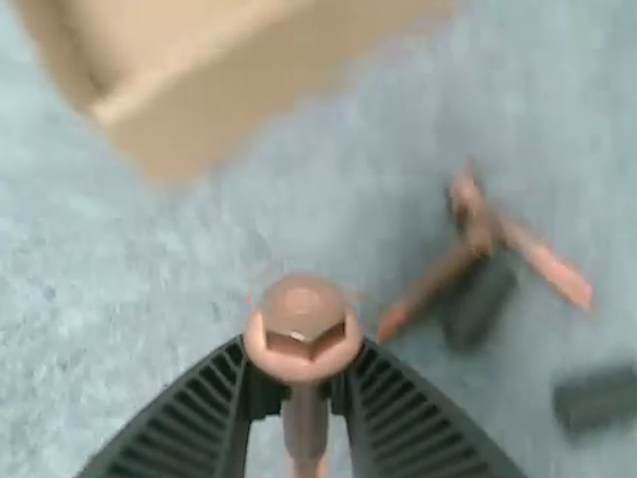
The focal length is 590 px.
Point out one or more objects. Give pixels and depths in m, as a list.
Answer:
- copper bolt [300,333]: 0.102 m

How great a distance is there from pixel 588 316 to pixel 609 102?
10.5 centimetres

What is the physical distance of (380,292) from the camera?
0.266 meters

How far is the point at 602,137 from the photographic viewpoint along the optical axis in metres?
0.274

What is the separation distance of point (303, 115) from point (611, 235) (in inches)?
6.20

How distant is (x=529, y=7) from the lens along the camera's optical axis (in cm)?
30.6

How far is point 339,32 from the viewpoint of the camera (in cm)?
27.6

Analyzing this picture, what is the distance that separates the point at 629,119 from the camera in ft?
0.903

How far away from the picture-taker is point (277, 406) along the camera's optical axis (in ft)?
0.374

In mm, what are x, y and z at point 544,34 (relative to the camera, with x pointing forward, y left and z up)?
(299, -114, 103)

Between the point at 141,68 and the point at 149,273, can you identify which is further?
the point at 141,68

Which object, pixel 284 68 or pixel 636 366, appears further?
pixel 284 68

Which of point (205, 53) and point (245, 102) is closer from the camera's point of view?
point (205, 53)

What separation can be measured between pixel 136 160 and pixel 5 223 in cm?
9.6

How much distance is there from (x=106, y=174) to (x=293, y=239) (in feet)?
0.361

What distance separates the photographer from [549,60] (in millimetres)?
294

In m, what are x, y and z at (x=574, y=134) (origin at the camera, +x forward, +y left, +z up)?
(0.277, -0.120, 0.049)

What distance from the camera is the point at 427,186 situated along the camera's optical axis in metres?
0.281
